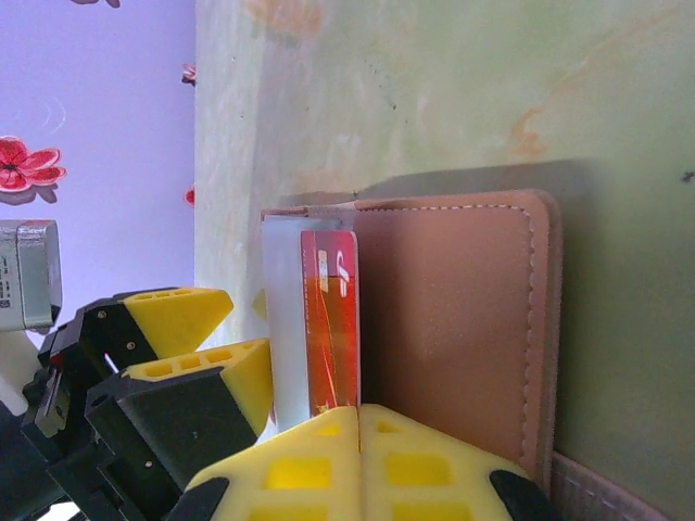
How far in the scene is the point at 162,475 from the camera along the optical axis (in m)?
0.161

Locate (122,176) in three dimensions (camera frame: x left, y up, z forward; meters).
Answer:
(0.322, 0.120, 0.593)

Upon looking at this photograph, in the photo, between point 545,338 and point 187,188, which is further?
point 187,188

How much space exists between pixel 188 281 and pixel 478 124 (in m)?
0.634

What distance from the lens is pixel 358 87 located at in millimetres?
131

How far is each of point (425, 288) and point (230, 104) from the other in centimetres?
28.2

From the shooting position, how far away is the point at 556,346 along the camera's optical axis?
68mm

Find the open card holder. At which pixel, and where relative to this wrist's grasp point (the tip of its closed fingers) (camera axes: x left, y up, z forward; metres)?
(456, 327), offset (-0.020, 0.023, -0.006)

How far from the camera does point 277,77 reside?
210 millimetres

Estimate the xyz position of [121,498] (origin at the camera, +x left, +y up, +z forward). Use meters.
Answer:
(0.089, -0.092, 0.162)

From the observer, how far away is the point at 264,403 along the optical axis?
17.7 centimetres

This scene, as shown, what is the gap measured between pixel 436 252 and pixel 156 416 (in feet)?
0.400

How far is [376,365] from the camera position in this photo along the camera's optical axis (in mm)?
118

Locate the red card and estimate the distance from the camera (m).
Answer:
(328, 327), 0.121 m

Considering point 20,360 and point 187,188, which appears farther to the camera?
point 187,188

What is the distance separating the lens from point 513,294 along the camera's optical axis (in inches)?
2.89

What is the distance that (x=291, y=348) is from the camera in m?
0.152

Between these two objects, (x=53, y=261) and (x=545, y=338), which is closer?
(x=545, y=338)

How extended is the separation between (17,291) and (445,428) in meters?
0.170
